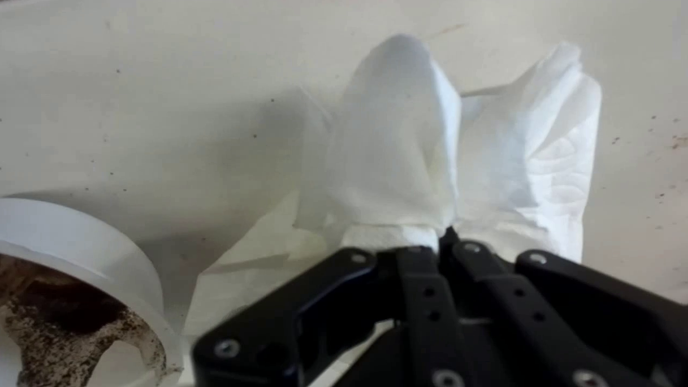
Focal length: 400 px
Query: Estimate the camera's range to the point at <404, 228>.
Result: The point at <404, 228> sits about 13.9 centimetres away.
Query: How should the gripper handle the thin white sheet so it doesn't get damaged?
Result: Gently, without tearing it
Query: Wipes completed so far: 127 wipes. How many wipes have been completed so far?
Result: So far, 127 wipes have been completed.
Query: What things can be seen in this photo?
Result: A crumpled white paper towel, a round white container with brown residue, a black gripper
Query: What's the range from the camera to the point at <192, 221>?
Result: It's about 21.7 centimetres away.
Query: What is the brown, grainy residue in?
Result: The brown residue is in the round white container.
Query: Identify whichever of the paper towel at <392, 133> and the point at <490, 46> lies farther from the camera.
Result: The point at <490, 46>.
